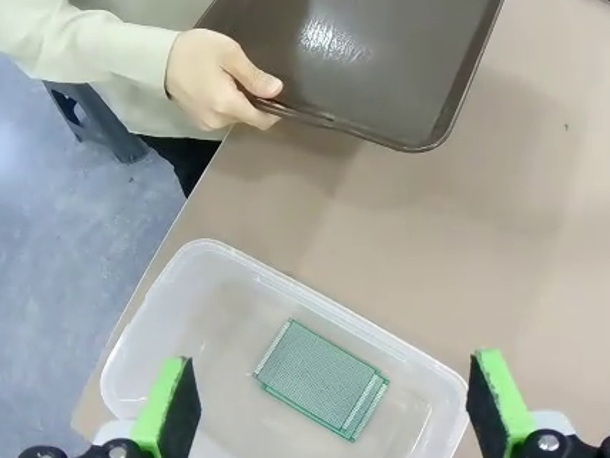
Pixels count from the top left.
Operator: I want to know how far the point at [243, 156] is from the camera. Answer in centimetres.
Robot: approx. 64.7 cm
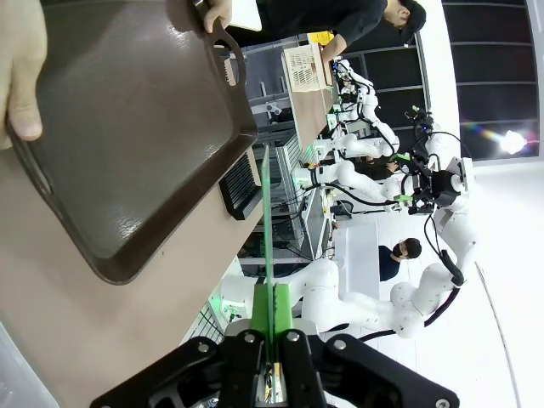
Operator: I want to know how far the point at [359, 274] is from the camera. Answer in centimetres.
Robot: approx. 226.6 cm
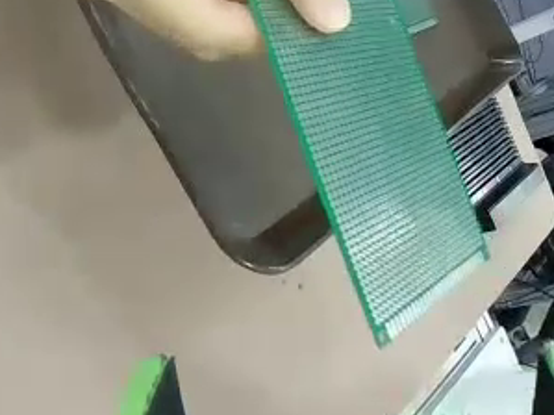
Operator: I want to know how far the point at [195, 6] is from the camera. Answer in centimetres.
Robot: approx. 21.4 cm
